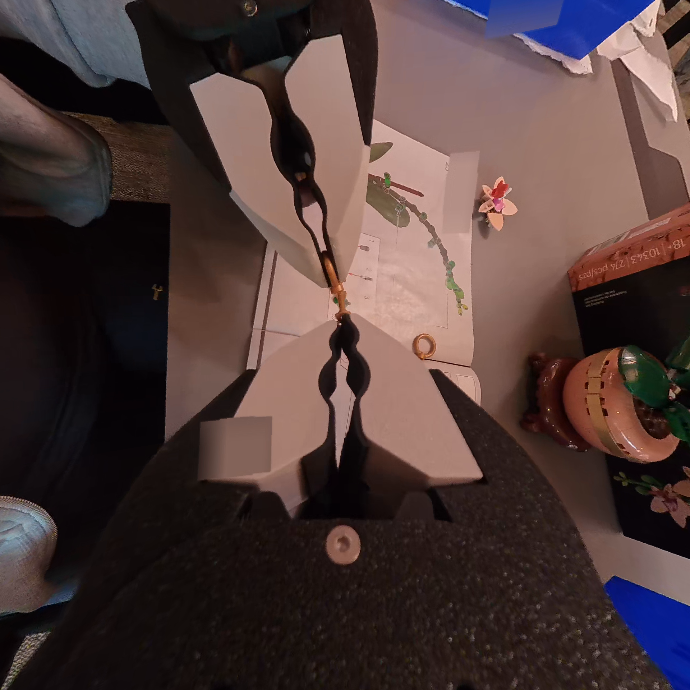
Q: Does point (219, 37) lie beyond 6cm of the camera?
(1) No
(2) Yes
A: (2) Yes
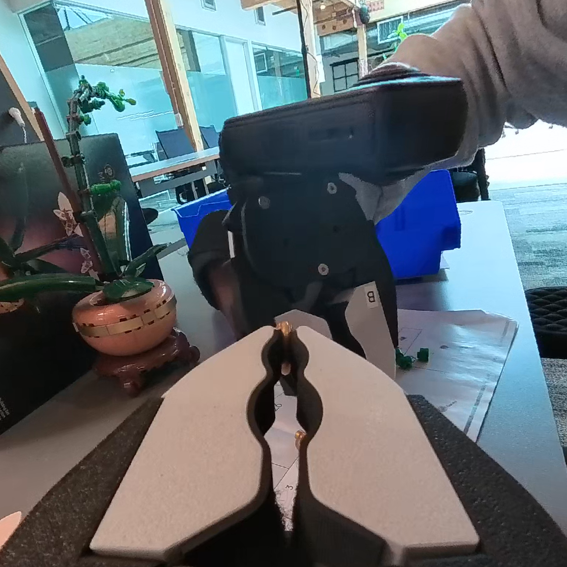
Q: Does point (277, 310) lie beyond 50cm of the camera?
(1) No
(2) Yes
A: (1) No
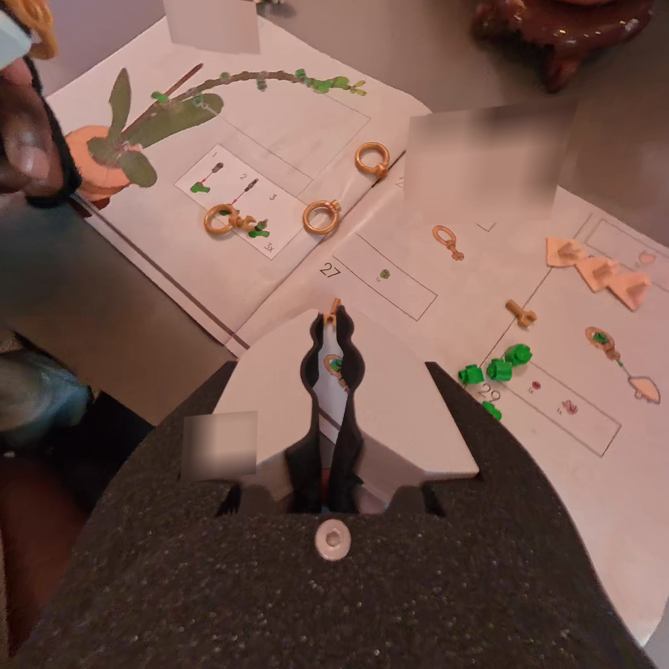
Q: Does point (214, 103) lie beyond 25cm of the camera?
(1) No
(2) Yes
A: (1) No
